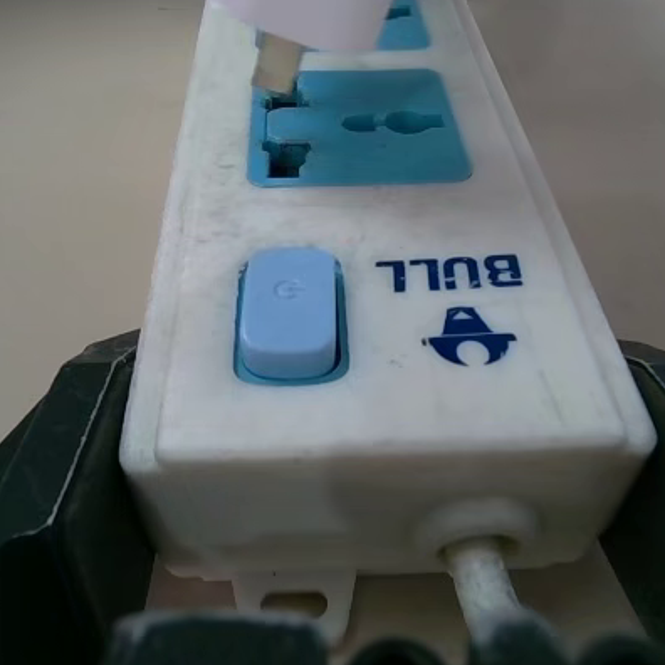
**How wide do my fingers need to spread to hold the light blue switch seen at <287, 329>?**
approximately 0.010 m

